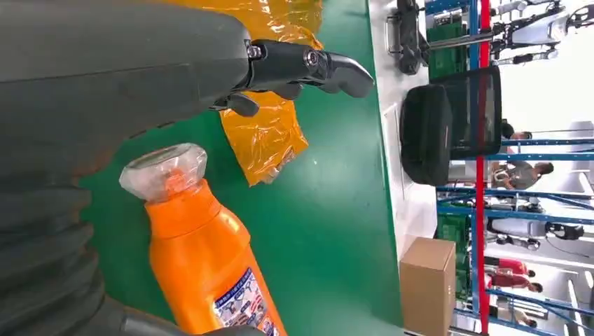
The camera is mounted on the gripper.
In three-dimensional space, how far apart are the spot at (457, 61) and the spot at (95, 216)?
Answer:
2.21 m
So is the spot at (154, 193) further from the camera than 0.09 m, would you say? True or false?
Answer:
true
Along the viewing direction, how far away is the spot at (481, 50)?
Answer:
1.83 m
the camera and the spot at (95, 216) less than 0.1 m apart? True or false?
Answer:
false
